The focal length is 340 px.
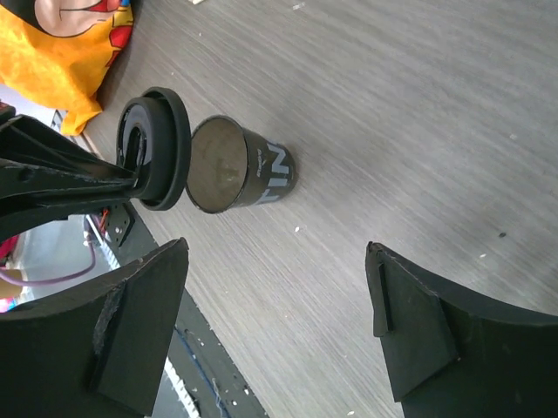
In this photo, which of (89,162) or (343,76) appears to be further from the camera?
(343,76)

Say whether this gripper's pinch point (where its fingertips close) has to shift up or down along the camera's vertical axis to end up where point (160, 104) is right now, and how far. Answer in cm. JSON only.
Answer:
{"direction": "up", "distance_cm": 8.7}

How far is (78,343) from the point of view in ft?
0.232

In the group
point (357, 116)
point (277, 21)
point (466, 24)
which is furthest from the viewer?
point (277, 21)

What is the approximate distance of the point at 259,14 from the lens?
399mm

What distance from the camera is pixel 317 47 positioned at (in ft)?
1.151

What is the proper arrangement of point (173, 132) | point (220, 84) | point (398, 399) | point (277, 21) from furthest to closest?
1. point (220, 84)
2. point (277, 21)
3. point (173, 132)
4. point (398, 399)

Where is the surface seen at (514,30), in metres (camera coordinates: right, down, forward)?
(0.173, -0.131, 0.249)

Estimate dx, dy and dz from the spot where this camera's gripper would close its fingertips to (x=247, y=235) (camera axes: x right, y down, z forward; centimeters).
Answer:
(-3.7, 1.4, 26.0)

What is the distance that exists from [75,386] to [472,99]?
0.301m

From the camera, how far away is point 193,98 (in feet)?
1.545

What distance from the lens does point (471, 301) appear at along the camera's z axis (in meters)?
0.081

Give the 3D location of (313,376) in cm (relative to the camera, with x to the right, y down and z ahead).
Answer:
(3.4, 17.5, 35.3)

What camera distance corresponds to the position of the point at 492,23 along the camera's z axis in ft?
0.846

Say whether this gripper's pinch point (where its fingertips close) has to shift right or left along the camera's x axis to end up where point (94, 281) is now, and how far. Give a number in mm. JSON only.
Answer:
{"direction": "left", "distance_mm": 50}

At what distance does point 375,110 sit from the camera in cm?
31.4

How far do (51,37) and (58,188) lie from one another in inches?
17.11

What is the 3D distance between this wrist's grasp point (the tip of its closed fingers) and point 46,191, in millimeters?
140

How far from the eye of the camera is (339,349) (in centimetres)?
33.5

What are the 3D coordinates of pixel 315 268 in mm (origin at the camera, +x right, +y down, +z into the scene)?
(36, 62, 352)

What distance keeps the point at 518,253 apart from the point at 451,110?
0.122m

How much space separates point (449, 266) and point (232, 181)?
0.227 metres

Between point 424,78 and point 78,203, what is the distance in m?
0.281

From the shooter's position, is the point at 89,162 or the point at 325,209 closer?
the point at 89,162

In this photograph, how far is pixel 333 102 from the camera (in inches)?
13.39

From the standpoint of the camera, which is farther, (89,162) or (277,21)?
(277,21)

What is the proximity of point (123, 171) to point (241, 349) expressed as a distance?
26.9cm
